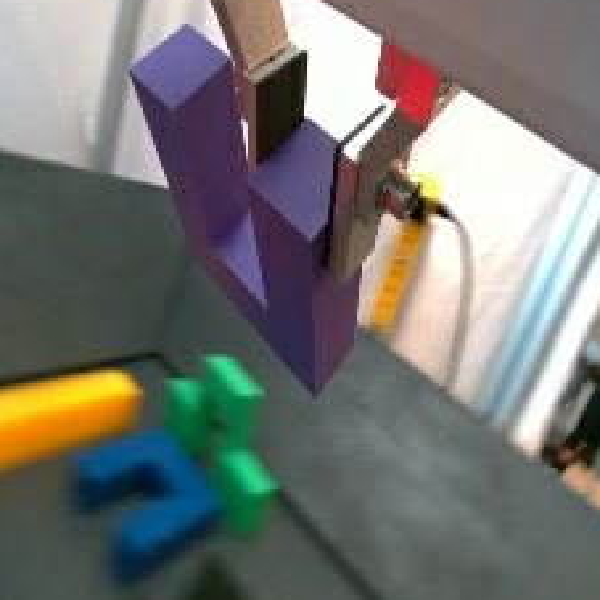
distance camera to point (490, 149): 0.575 m
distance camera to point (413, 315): 0.636 m
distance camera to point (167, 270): 0.651 m
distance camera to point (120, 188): 0.596 m
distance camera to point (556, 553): 0.430 m
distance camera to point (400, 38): 0.078 m
